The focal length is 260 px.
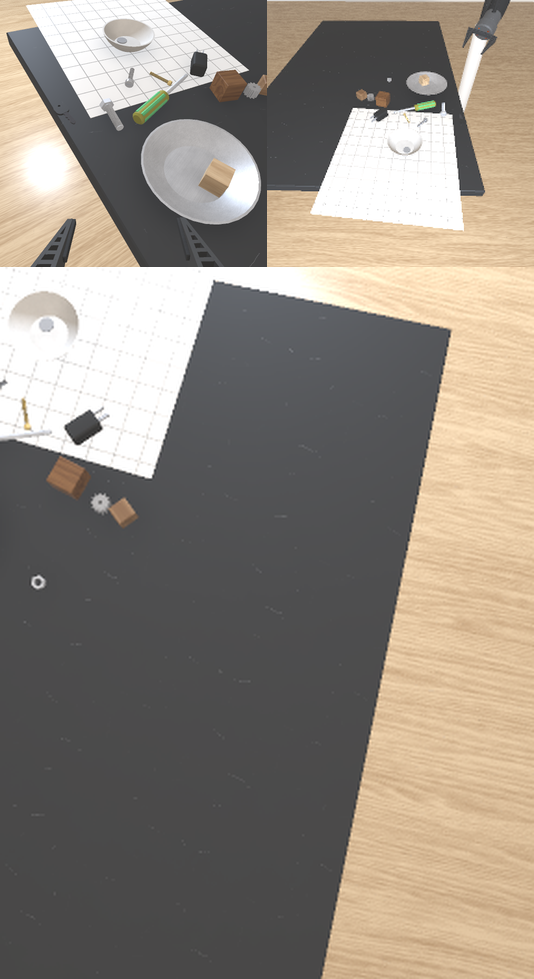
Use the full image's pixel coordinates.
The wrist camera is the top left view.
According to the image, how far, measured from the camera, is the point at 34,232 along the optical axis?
1.04 metres

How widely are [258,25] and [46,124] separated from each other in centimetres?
109.9

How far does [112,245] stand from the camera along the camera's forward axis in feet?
3.43

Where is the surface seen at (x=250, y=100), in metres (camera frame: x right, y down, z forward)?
(0.213, -0.060, 0.470)

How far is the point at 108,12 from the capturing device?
61.0cm

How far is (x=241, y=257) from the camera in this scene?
0.957ft

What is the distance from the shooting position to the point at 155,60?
0.51m

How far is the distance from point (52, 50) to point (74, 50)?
0.135 feet

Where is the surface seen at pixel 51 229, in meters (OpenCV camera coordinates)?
(-0.337, 0.391, 1.055)

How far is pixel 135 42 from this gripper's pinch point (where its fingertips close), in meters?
0.44

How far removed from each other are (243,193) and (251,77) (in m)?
0.28

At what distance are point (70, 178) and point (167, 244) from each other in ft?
3.22

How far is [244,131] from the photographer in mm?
418

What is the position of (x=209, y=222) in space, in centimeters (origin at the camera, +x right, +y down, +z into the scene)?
(8.5, 9.8, 28.7)

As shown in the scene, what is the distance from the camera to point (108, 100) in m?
0.40

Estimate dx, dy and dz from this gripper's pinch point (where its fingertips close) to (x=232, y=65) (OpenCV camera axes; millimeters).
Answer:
(208, -198, 366)

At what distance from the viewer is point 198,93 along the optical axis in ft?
1.52

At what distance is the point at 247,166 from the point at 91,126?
0.23 metres

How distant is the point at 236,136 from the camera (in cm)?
40.9

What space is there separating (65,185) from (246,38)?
934 millimetres
